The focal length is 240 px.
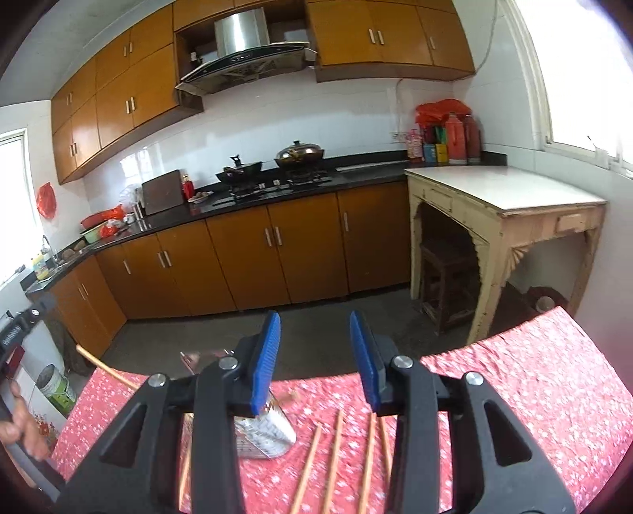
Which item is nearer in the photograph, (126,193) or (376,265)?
(376,265)

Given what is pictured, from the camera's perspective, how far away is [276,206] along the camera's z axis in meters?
1.251

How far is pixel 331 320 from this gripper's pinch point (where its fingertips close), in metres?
1.321

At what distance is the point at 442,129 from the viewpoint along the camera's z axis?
4.489 ft

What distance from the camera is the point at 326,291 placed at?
1512mm

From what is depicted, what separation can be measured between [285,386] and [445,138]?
1.708 m

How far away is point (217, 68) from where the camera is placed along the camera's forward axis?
993 millimetres

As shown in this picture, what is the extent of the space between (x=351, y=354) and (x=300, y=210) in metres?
0.787

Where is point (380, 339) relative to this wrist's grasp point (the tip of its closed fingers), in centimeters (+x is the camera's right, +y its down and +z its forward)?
(2.5, -0.4, -3.8)

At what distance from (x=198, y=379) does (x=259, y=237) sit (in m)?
1.298

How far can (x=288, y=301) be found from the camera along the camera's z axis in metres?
1.536

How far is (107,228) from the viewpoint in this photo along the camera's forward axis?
151.4 cm

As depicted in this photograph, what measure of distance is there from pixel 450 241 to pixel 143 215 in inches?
89.53

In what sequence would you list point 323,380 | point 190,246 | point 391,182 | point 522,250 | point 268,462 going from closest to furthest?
point 268,462, point 323,380, point 522,250, point 391,182, point 190,246

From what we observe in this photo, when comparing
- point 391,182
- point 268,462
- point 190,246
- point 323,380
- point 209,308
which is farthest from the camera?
point 209,308

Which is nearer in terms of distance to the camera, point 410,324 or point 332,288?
point 410,324

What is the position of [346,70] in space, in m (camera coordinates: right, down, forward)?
(0.193, -1.188, 1.191)

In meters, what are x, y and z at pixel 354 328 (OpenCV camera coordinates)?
(0.017, 0.031, 0.104)

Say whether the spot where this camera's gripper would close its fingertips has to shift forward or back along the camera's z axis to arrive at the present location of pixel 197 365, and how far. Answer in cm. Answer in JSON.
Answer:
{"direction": "forward", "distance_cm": 12.3}

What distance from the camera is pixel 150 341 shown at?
1379 mm

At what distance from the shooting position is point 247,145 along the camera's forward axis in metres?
1.603

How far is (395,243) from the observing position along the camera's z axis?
1375 millimetres

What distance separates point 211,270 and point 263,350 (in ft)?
4.796

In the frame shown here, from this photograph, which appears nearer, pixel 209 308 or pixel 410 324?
pixel 410 324

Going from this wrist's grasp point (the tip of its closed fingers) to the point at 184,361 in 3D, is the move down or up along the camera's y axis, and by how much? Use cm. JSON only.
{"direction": "down", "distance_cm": 9.2}

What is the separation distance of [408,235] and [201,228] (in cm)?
120.2

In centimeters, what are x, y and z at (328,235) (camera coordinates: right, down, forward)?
(6.8, -12.5, 133.6)
